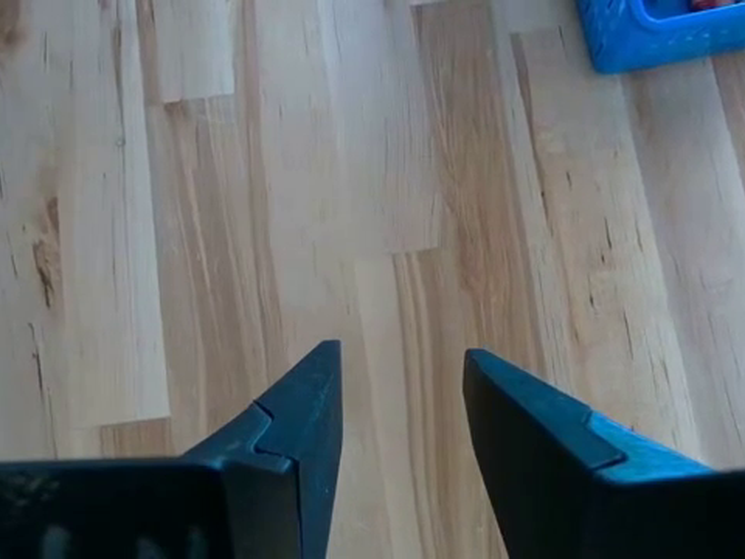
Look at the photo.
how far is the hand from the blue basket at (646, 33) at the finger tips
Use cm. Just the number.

15.7

